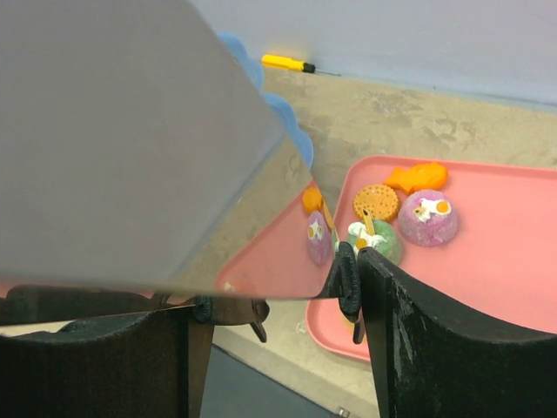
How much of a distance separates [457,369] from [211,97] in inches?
2.77

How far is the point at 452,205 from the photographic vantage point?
33.9 cm

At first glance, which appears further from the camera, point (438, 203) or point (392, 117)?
point (392, 117)

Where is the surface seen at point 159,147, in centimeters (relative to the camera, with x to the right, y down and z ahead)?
(-2.2, -1.2, 7.2)

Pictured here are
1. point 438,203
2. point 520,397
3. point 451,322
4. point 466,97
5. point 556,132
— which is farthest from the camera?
point 466,97

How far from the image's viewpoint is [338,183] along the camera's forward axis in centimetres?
42.9

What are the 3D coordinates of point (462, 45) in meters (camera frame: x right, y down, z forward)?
(0.220, -0.195, 0.444)

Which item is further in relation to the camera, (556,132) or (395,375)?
(556,132)

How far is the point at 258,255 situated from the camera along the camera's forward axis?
10.0 centimetres

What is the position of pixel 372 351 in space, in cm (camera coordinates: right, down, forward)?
(3.1, 4.6, 12.1)

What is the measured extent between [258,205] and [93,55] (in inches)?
2.00

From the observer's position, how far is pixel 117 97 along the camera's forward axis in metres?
0.065

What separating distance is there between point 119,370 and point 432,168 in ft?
1.239

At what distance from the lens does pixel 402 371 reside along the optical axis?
0.291 feet

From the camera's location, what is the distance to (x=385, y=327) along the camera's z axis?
0.105 meters

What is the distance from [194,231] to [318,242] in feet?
0.182

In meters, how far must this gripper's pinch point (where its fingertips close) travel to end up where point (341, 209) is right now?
0.261

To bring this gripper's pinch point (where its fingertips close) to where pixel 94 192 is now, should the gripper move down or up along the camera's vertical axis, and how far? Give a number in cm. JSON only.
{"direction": "up", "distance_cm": 2.1}

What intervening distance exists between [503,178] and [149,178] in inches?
15.62

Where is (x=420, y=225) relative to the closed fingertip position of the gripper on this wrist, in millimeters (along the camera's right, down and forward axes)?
(127, -3, 194)

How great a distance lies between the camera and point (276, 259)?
0.107 meters

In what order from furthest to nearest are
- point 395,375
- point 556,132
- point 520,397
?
point 556,132 → point 395,375 → point 520,397

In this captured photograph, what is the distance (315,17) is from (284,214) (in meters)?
0.494

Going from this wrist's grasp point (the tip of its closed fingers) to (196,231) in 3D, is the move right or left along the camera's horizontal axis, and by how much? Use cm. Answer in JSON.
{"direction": "left", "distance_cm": 2.2}

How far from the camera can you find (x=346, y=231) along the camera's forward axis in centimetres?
38.5

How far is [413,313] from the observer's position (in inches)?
3.25

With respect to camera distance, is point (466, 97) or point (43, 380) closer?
point (43, 380)
